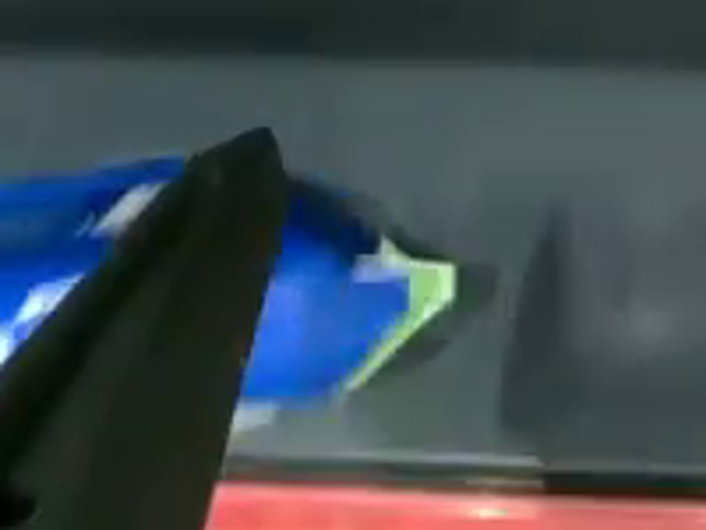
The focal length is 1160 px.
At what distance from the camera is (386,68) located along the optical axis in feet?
1.226

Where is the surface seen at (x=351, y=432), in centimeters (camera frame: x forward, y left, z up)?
(34.1, -0.1, -4.7)

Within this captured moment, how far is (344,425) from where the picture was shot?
0.343m

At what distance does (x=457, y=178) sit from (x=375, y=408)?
0.073 metres

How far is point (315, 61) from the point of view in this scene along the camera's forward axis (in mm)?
379

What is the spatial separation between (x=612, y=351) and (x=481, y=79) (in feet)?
0.319

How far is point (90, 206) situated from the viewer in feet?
1.035

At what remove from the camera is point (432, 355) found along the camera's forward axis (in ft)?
1.122

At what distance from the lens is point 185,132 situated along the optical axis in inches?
14.88

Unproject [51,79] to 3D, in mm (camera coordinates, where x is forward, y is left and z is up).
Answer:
(392, 90, 58)

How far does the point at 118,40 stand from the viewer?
394 millimetres

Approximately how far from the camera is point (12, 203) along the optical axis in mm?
332

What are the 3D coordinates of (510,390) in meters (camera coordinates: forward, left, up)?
(0.333, -0.045, -0.036)

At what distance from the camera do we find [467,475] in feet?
1.080
